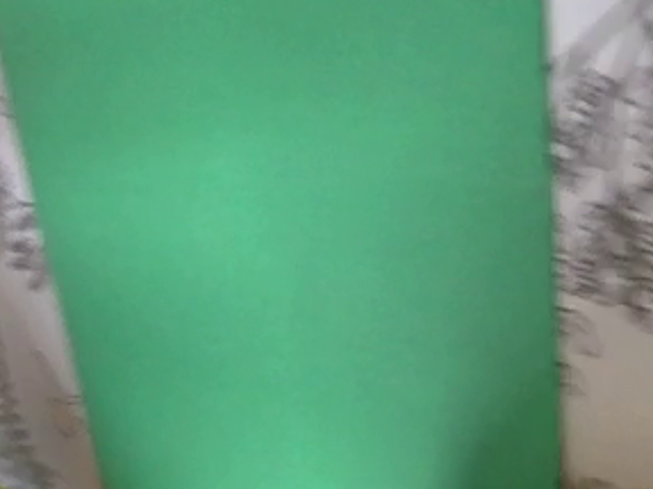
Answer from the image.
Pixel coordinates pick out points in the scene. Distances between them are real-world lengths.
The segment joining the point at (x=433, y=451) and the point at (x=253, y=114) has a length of 0.04m.
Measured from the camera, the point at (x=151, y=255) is 0.13m away.
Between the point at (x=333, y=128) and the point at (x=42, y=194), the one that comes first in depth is the point at (x=333, y=128).
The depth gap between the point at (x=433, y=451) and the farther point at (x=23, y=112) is 0.05m.
